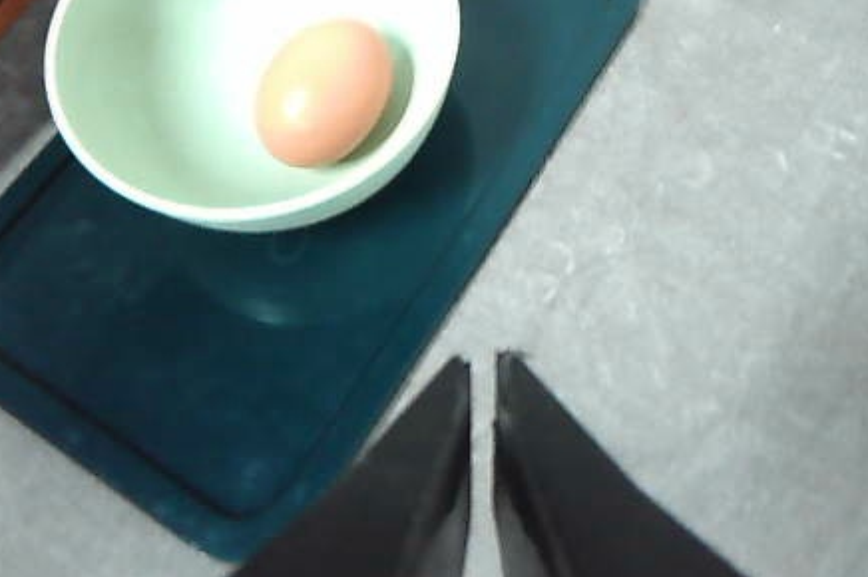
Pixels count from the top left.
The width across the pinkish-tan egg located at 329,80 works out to 4.2 cm.
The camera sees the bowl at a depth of 33.4 cm.
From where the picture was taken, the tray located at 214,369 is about 30.7 cm away.
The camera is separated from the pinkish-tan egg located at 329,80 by 30.3 cm.
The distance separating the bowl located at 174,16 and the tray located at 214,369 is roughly 12.9 cm.
